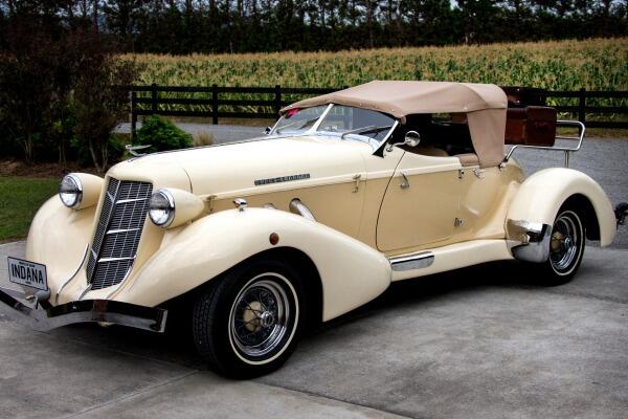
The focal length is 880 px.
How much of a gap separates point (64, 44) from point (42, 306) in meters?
9.76

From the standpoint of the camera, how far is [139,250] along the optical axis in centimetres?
561

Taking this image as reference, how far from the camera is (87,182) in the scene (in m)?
6.57

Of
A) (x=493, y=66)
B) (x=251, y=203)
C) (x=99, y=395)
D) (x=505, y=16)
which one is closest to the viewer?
(x=99, y=395)

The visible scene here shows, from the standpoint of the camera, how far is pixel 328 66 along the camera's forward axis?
3134cm

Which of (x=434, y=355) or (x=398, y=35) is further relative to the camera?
(x=398, y=35)

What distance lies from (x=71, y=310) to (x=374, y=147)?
2.69m

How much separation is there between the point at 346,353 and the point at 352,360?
16cm

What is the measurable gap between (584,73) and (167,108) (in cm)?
1330

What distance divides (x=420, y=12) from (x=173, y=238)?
54077mm

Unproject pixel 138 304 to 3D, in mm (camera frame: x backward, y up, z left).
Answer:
(-5234, -564, 1043)

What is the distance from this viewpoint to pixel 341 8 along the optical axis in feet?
199

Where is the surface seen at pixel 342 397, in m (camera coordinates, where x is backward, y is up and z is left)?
(-4.95, -1.06, -0.16)

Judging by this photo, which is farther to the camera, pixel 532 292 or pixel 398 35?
pixel 398 35

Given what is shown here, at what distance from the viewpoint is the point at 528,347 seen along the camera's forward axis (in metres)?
5.83

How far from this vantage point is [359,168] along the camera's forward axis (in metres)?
6.59

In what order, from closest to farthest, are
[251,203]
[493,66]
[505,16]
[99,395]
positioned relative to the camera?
[99,395], [251,203], [493,66], [505,16]

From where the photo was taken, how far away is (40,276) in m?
5.74

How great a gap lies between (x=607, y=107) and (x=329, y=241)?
1585 centimetres

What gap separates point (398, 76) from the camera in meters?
29.5

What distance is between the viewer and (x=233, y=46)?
194ft

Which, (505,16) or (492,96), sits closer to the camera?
(492,96)

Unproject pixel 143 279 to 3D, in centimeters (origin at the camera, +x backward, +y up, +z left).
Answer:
(-525, -42, 102)
